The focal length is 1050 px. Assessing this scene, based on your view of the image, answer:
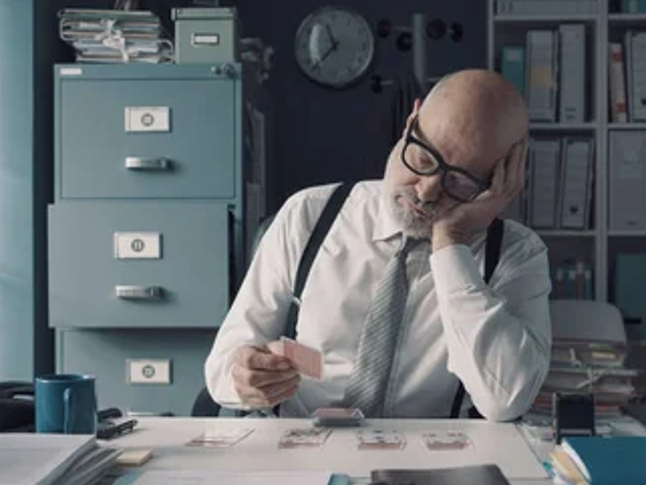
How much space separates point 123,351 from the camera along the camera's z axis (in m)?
3.02

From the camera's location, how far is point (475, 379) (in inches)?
69.1

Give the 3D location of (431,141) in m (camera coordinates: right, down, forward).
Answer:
(0.20, -0.18, 1.91)

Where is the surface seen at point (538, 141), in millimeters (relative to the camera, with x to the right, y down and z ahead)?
(802, -375, 3889)

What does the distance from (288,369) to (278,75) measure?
9.52 ft

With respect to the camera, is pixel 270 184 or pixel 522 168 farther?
pixel 270 184

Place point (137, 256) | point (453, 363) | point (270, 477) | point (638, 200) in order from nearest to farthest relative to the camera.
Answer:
point (270, 477) < point (453, 363) < point (137, 256) < point (638, 200)

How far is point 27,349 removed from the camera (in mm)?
3092

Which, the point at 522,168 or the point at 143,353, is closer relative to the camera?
the point at 522,168

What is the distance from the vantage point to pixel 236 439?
147cm

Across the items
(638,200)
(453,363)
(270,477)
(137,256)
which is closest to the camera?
(270,477)

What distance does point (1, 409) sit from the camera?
1.51 meters

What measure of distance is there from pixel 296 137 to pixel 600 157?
1.28m

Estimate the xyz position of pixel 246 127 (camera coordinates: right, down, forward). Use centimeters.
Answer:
(-23, -34, 312)

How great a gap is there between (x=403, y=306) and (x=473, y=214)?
21 centimetres

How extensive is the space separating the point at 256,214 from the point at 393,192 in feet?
4.71

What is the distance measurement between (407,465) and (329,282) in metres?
0.78

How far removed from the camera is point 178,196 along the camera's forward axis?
2996 millimetres

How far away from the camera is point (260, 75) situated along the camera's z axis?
142 inches

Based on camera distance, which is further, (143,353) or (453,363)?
(143,353)

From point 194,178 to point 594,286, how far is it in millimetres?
1647

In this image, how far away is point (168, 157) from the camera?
9.79 feet

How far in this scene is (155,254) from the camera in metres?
2.94
